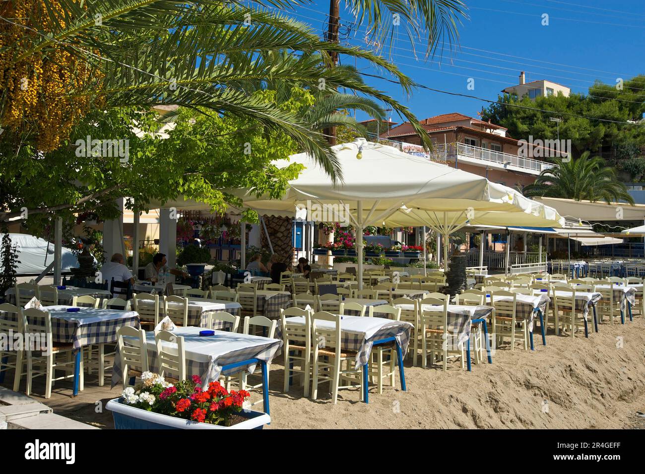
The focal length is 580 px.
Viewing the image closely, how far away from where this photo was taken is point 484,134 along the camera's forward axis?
44.8 metres

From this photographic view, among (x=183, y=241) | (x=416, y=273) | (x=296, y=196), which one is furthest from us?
(x=183, y=241)

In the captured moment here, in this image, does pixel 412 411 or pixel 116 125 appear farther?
pixel 116 125

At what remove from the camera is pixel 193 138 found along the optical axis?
28.5ft

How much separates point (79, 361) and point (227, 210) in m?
9.83

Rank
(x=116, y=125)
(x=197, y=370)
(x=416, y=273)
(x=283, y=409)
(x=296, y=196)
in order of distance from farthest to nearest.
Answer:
(x=416, y=273)
(x=296, y=196)
(x=116, y=125)
(x=283, y=409)
(x=197, y=370)

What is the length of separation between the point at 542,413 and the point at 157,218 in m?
23.8

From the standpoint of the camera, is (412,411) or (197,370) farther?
(412,411)

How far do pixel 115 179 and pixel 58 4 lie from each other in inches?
115

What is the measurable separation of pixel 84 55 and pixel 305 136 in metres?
3.02

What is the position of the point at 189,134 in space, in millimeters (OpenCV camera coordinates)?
(-2049, -1578, 8984)

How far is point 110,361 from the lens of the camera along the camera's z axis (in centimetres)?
836

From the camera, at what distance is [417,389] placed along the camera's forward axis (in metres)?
7.32

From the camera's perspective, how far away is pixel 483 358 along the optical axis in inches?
364

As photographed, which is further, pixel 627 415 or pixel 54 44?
pixel 627 415

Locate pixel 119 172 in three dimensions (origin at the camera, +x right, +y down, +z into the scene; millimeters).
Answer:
(-2773, -874, 7945)

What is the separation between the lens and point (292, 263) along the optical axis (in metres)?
21.6

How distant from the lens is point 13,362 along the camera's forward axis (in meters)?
7.81

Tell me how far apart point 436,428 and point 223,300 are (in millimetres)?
4383

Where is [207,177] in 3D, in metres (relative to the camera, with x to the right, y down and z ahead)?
(-1.87, -0.96, 9.45)

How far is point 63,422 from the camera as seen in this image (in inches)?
186

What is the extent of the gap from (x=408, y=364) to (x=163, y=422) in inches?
218

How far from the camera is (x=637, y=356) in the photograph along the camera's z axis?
12.0 m
